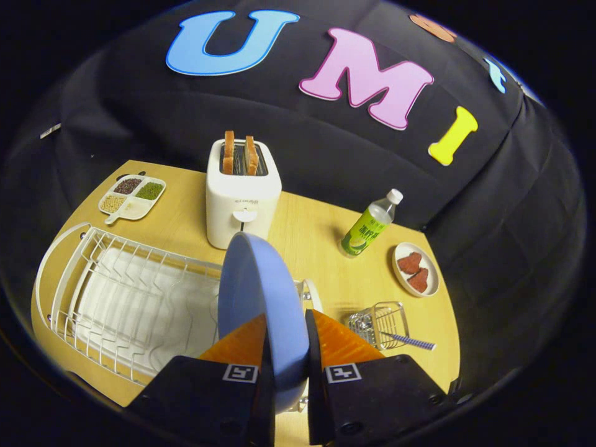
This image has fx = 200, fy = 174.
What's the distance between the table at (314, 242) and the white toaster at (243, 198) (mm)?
Roughly 237 mm.

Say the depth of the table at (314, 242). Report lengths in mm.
Roughly 470 mm.

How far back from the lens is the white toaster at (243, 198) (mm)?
Roughly 286 mm.

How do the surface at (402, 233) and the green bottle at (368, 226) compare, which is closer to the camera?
The green bottle at (368, 226).

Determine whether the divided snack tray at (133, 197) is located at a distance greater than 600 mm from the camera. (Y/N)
N.

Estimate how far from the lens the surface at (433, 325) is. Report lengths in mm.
Roughly 376 mm.

